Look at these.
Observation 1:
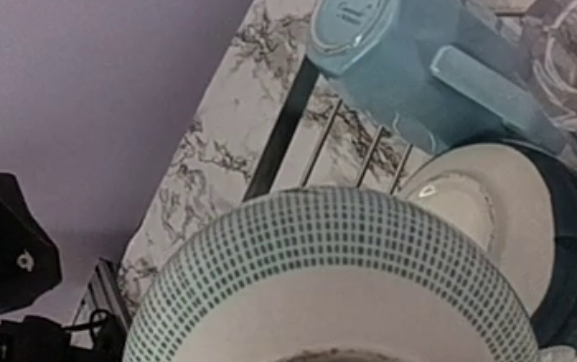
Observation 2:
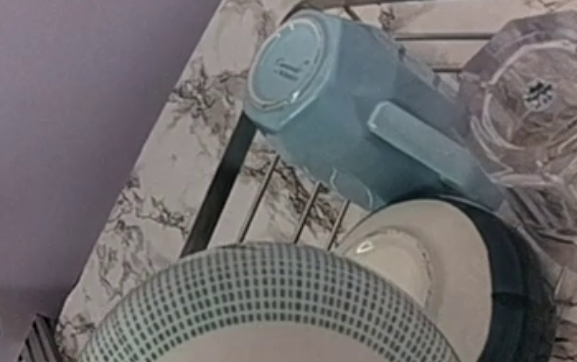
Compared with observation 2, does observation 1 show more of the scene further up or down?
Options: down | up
down

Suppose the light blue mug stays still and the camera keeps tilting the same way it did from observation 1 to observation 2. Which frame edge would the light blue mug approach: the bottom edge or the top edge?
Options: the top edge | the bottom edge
the bottom edge

